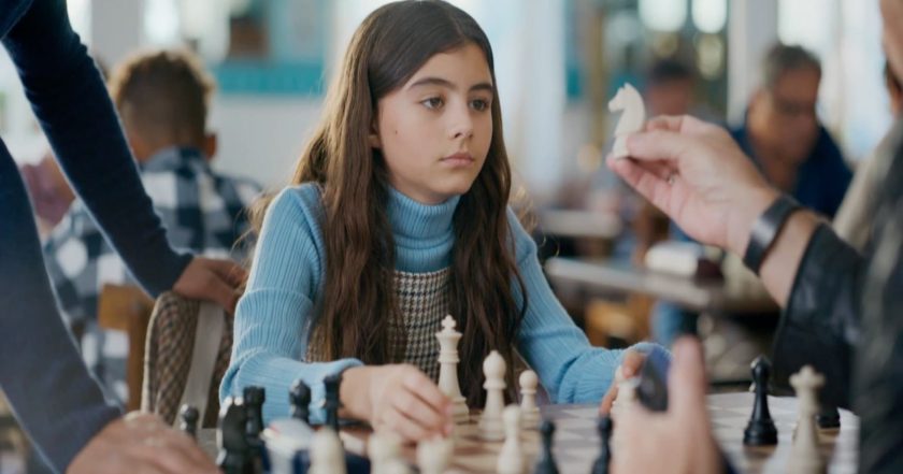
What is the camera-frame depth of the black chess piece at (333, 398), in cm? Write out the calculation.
Edges: (336, 372), (335, 431)
True span parallel to the image plane ≈ 4.7 cm
Span in the image = √((336 − 335)² + (431 − 372)²) = 59 px
Focal length ≈ 1900 px
Distance from the camera = focal length × true span ÷ span in the image = 1900 × 4.7 ÷ 59 = 151.4 cm
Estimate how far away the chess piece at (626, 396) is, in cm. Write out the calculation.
Edges: (622, 367), (614, 419)
True span parallel to the image plane ≈ 4.5 cm
Span in the image = √((622 − 614)² + (419 − 367)²) = 53 px
Distance from the camera = focal length × true span ÷ span in the image = 1900 × 4.5 ÷ 53 = 161.3 cm
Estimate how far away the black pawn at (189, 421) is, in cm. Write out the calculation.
Edges: (195, 405), (191, 437)
True span parallel to the image plane ≈ 2.6 cm
Span in the image = √((195 − 191)² + (437 − 405)²) = 32 px
Distance from the camera = focal length × true span ÷ span in the image = 1900 × 2.6 ÷ 32 = 154.4 cm
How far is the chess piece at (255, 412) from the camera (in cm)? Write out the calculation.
Edges: (254, 385), (254, 438)
True span parallel to the image plane ≈ 4.1 cm
Span in the image = 438 − 385 = 53 px
Distance from the camera = focal length × true span ÷ span in the image = 1900 × 4.1 ÷ 53 = 147.0 cm
